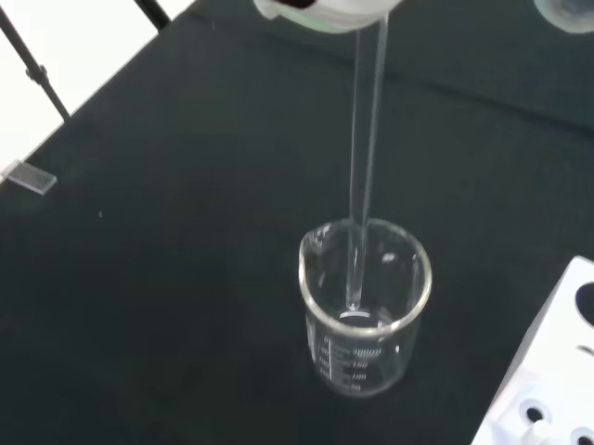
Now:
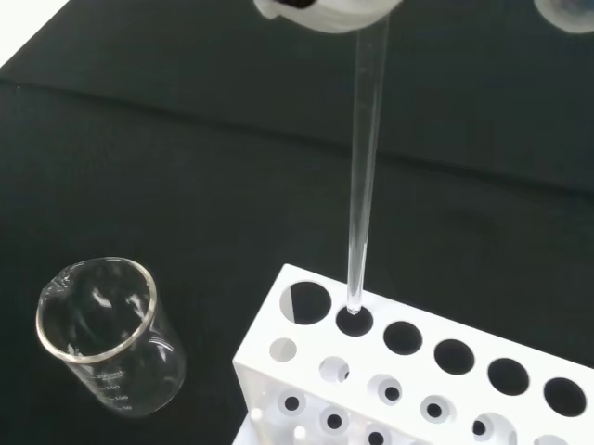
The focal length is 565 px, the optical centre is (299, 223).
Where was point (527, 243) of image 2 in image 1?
out of view
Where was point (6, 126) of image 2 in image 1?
[203, 66]
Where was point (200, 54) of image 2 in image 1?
[404, 10]
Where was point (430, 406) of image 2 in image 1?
out of view
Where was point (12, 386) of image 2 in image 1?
[221, 340]
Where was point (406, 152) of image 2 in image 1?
out of view
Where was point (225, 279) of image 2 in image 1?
[445, 261]
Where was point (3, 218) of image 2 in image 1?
[204, 161]
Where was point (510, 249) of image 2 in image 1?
out of view
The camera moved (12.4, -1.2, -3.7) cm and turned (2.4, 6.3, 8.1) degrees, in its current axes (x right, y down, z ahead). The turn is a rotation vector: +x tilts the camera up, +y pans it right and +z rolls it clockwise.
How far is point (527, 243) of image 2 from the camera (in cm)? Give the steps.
Same point in image 1: out of view, so can't triangulate
Depth ≈ 46.5 cm
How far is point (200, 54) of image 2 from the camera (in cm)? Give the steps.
Same point in image 1: (404, 10)
Lens distortion: small
Without the rotation = (404, 10) rotated by (-2.4, -6.3, -8.1) degrees = (311, 31)
Shift in x = 311 - 200 = 111 px
Pixels from centre = 311 - 299 = 12 px
Depth = (focal length * move right - pixels from centre * move ahead) / shift = (565 * 12.4 - 12 * (-3.7)) / 111 = (7006 - (-44.4)) / 111 = 7050.4 / 111 = 63.5 cm
